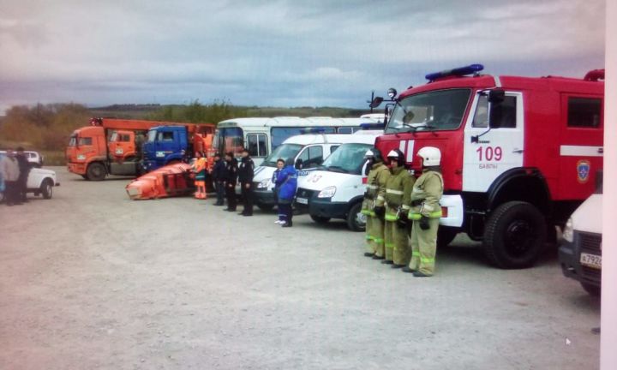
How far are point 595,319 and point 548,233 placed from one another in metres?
4.06

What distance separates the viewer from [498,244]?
8.30 metres

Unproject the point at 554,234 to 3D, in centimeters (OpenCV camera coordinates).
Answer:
(429, 86, 989)

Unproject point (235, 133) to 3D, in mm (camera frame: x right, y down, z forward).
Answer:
(-2655, -1879, 20516)

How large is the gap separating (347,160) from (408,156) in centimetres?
381

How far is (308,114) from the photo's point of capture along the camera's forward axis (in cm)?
2389

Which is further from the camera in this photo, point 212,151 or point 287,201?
point 212,151

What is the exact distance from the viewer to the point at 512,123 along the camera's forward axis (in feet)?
27.8

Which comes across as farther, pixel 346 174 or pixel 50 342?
pixel 346 174

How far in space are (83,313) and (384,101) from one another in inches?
248

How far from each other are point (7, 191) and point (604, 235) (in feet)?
39.4

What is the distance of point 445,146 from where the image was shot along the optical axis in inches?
325

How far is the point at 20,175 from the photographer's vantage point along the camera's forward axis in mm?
14812

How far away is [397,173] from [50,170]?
45.1ft

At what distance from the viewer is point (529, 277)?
8086 millimetres

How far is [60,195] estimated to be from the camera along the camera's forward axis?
20672mm

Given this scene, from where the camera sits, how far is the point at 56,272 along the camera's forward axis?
8352 millimetres

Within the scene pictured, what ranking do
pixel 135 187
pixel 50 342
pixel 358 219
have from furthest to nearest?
pixel 135 187, pixel 358 219, pixel 50 342

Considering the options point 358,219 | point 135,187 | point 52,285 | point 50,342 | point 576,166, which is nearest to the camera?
point 50,342

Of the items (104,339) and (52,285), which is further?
(52,285)

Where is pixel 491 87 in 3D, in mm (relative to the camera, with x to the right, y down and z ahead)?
(2702, -1436, 8359)

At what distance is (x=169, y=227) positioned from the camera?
508 inches

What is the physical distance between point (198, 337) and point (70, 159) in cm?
2494
